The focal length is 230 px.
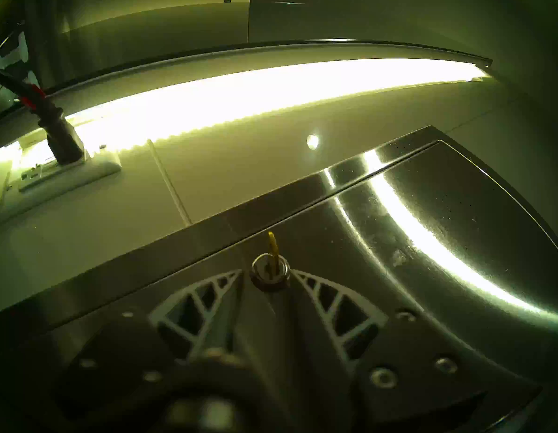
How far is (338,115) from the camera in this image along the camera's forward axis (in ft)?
0.855

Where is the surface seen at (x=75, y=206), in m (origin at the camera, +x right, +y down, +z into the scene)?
(-0.151, -0.007, 0.145)

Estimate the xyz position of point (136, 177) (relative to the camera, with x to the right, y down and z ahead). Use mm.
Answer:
(-114, -31, 169)

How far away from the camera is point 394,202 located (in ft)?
0.568

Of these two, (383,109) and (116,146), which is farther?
(383,109)

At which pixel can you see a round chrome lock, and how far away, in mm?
(270, 271), 125 mm

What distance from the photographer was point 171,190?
0.538 feet

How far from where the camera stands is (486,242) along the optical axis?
15.7cm

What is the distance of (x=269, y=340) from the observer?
4.16 inches

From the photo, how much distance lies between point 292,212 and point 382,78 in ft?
1.174

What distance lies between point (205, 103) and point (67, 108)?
13.9 cm

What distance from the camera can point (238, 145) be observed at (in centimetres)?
20.7

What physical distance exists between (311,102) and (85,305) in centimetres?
29.6

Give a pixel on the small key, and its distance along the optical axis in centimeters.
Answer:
(272,245), 12.6 centimeters

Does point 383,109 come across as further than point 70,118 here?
Yes

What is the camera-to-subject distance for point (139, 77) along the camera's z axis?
0.185 m

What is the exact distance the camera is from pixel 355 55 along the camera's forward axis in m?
0.315

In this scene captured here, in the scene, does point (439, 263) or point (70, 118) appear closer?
point (439, 263)

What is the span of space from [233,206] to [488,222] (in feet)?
0.698
